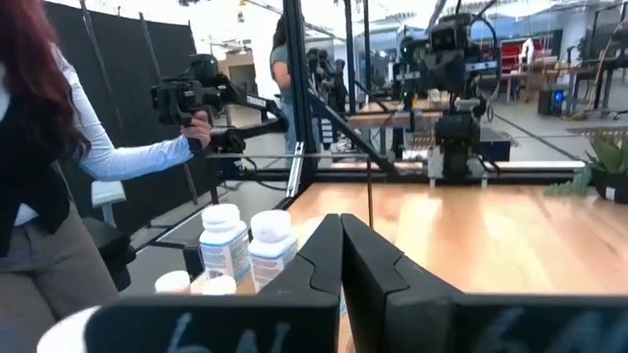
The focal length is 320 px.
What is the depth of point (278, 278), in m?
0.065
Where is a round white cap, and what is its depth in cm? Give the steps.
Position in the image: (173, 282)
Opposite edges: (155, 281), (189, 281)
Apparent size = 189 - 155 = 34 px
Real size ~ 2.7 cm
Distance from the camera = focal length * real size / apparent size = 320 * 2.7 / 34 = 25.4 cm
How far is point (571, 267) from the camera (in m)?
0.402
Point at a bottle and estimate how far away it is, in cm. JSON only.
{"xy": [223, 240], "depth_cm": 33.8}
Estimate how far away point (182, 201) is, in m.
3.217
